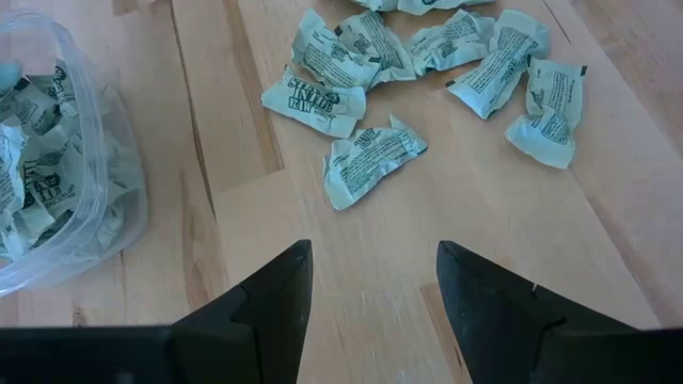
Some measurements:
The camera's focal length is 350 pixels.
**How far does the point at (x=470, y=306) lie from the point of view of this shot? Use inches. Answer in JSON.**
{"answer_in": 3.3}

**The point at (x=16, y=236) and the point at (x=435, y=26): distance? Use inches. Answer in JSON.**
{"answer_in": 8.9}

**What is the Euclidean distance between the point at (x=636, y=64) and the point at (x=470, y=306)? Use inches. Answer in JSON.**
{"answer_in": 6.8}

